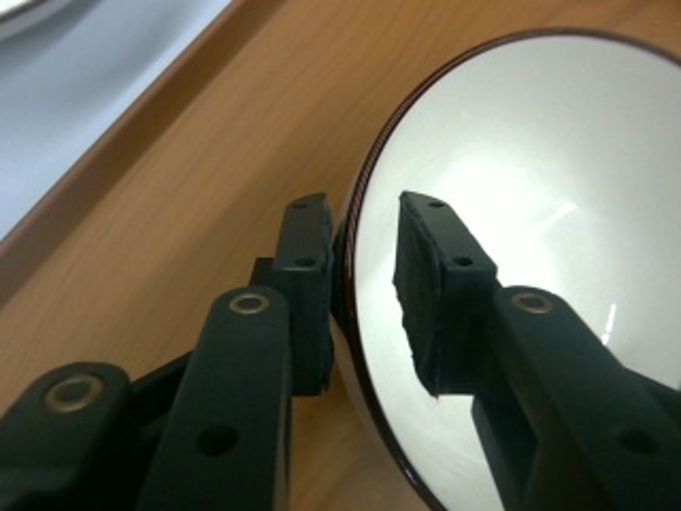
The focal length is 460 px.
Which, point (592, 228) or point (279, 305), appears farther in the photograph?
point (592, 228)

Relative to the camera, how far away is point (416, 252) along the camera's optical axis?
9.2 cm

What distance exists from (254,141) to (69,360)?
0.283 feet

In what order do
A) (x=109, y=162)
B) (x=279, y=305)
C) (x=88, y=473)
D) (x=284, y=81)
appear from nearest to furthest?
(x=88, y=473) < (x=279, y=305) < (x=109, y=162) < (x=284, y=81)

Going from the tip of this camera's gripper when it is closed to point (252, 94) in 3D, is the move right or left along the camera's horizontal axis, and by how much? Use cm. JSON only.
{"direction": "left", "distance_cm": 3.2}

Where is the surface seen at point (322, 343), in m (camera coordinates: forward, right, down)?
(0.081, -0.003, 0.016)

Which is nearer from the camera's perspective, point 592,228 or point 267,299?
point 267,299

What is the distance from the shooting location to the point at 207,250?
0.469ft

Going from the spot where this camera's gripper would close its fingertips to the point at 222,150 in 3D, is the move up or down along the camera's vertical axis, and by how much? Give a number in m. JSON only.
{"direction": "up", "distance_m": 0.029}

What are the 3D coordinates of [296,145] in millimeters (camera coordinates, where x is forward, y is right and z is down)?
(155, -15, -37)

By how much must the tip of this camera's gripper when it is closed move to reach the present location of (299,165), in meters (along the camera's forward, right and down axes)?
(0.046, -0.017, -0.026)

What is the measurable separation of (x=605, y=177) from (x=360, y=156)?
0.246 feet

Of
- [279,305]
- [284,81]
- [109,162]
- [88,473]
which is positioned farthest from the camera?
[284,81]

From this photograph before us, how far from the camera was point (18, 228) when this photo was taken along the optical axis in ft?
0.40

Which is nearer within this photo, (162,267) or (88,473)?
(88,473)

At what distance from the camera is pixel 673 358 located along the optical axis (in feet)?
0.47

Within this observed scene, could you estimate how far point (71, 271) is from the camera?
13.3 cm

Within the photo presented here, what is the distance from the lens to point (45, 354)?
0.13m

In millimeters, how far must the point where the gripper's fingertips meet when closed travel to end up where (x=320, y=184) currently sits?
51

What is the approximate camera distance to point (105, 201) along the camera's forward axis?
138 mm

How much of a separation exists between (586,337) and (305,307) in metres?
0.04

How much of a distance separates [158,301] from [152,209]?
0.093ft

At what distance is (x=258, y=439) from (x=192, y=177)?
0.370 feet

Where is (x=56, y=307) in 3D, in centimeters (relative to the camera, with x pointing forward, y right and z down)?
(13.1, -8.2, 1.5)

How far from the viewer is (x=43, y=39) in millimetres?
144

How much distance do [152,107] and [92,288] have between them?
57mm

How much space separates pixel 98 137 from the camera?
13.0 cm
